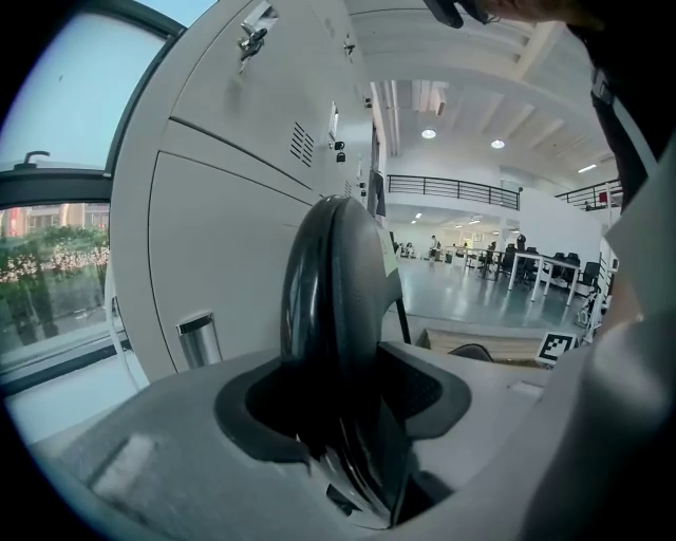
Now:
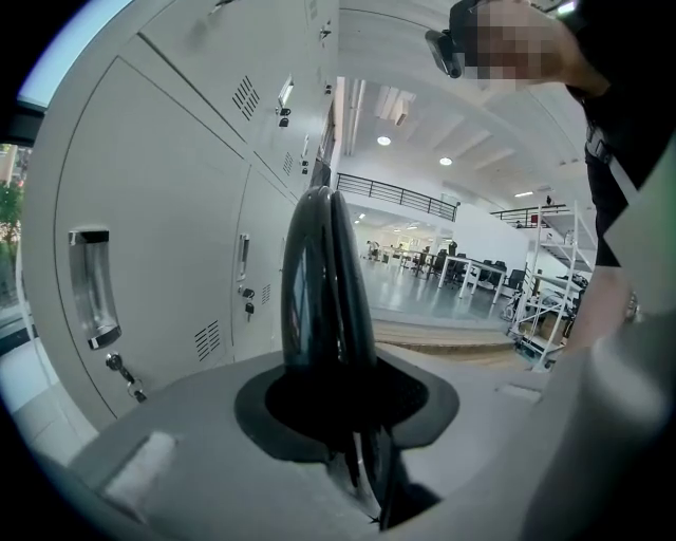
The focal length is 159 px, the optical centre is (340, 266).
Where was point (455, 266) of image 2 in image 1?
[526, 264]
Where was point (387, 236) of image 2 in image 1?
[448, 233]
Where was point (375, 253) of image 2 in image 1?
[434, 253]
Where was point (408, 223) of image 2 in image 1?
[469, 217]
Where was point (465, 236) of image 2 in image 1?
[531, 226]
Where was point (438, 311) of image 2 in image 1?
[508, 318]
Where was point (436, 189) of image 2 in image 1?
[494, 176]
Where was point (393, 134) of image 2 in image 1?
[436, 126]
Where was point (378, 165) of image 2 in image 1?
[428, 160]
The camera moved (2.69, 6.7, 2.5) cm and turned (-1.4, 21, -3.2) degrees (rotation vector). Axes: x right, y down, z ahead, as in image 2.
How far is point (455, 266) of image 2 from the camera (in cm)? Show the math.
Match in image 1: (526, 264)
Lens distortion: too large to triangulate
Depth: about 390.1 cm
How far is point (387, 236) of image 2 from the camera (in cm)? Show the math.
Match in image 1: (448, 233)
Lens distortion: too large to triangulate
Depth: about 682.4 cm
